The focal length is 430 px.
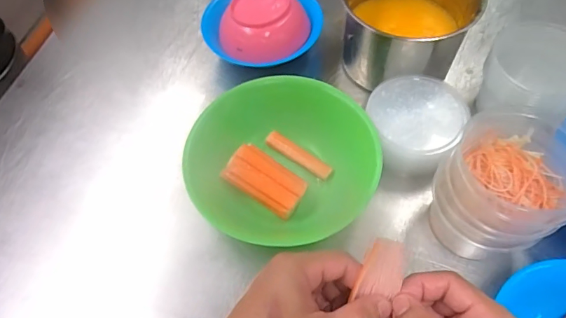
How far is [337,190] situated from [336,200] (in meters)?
0.019

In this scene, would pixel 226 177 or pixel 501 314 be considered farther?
pixel 226 177

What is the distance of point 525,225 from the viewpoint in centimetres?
40.9

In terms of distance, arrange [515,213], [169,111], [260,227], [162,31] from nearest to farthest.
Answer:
[515,213]
[260,227]
[169,111]
[162,31]

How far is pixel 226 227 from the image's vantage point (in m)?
0.453

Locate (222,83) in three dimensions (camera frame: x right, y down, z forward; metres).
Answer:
(-0.090, -0.112, 0.633)

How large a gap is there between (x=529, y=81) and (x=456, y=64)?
0.392 ft

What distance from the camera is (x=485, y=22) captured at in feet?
2.106

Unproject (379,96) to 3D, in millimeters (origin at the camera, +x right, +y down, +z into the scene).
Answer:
(120, -78, 529)

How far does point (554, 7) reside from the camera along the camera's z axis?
0.658 meters

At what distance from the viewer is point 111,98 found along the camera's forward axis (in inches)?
24.09

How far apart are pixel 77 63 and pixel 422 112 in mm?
516

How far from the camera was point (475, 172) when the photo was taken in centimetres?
42.6

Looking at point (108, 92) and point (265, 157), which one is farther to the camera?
point (108, 92)

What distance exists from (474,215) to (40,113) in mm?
585

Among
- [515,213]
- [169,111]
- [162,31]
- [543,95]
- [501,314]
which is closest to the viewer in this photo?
[501,314]

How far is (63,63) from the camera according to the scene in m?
0.658

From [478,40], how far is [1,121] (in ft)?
2.306

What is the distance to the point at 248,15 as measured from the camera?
582mm

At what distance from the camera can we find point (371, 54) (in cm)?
56.3

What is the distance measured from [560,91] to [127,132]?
21.94 inches

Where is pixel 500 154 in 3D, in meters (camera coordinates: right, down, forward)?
(0.220, -0.005, 0.431)

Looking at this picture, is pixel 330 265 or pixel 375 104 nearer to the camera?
pixel 330 265
